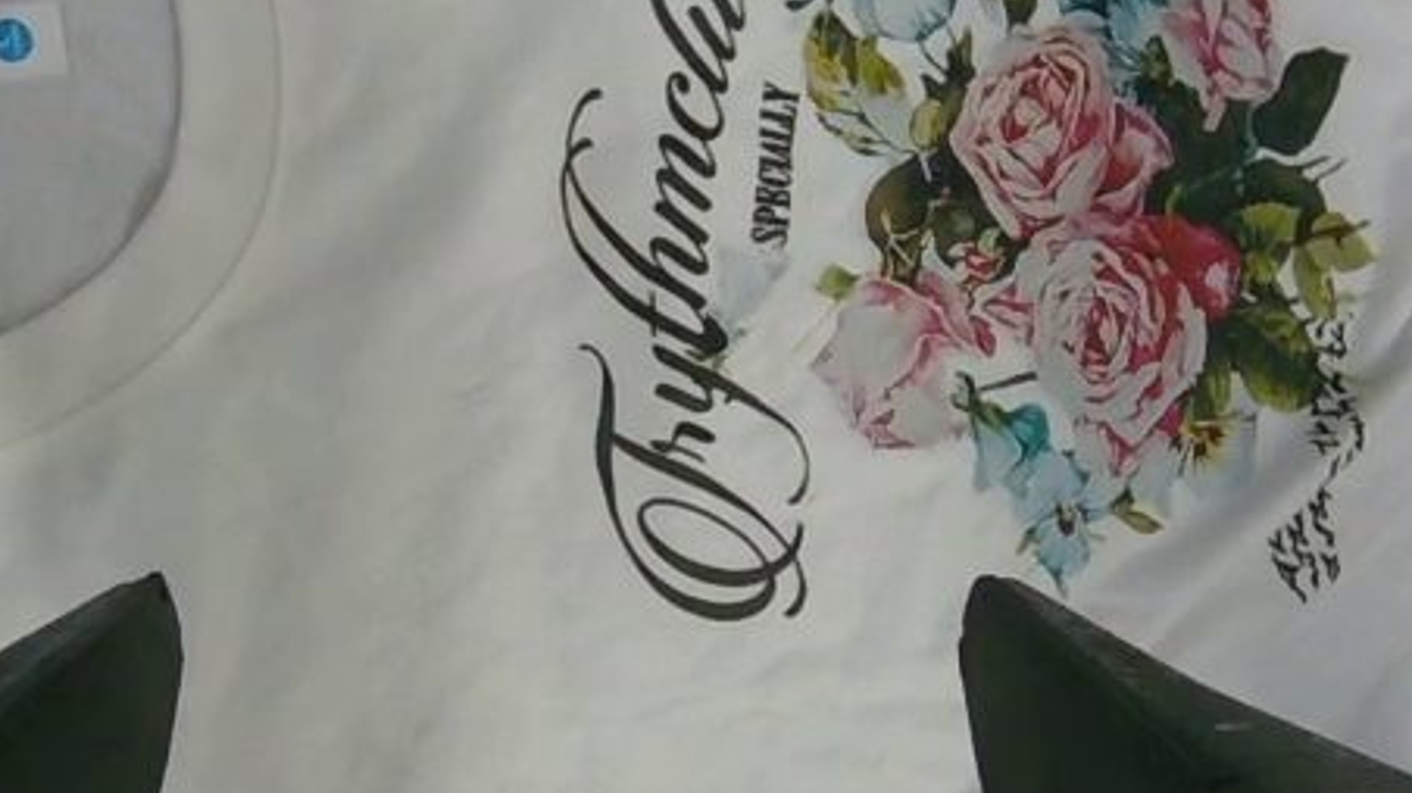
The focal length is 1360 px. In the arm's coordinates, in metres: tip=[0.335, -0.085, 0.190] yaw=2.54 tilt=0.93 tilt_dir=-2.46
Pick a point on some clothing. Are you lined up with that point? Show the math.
Clothing: at (873, 148)
Where the gripper would land, going straight down: (307, 517)
Gap right in the image ≈ 0.154 m
Gap up in the image ≈ 0.096 m
Image right, in the arm's axes = (cos(yaw), sin(yaw)) = (cos(2.54), sin(2.54)) = (-0.824, 0.566)
Image up, in the arm's axes = (-sin(yaw), cos(yaw)) = (-0.566, -0.824)
Move = gap right × image right + gap up × image up = 0.154 × (-0.824, 0.566) + 0.096 × (-0.566, -0.824) = (-0.181, 0.008) m
New position = tip + move = (0.335, -0.085) + (-0.181, 0.008) = (0.154, -0.077) m
Length of the move = √((-0.181)² + 0.008²) = 0.181 m
Lined up (within 0.02 m)? 0.181 ≥ 0.02, so no
